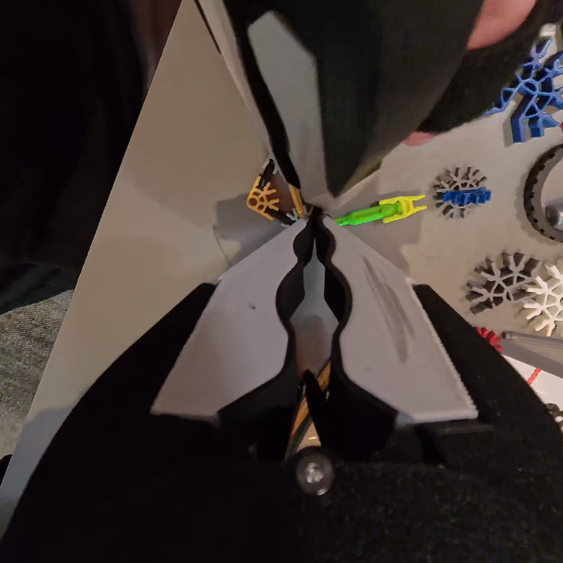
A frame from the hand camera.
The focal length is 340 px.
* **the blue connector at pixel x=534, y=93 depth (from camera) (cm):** 11.8
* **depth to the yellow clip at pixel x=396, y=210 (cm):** 13.9
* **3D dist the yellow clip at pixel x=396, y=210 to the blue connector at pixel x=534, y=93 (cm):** 6.9
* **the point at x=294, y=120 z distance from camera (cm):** 7.1
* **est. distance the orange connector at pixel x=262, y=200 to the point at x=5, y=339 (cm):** 125.8
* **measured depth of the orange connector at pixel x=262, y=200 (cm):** 15.2
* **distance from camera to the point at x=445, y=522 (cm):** 4.7
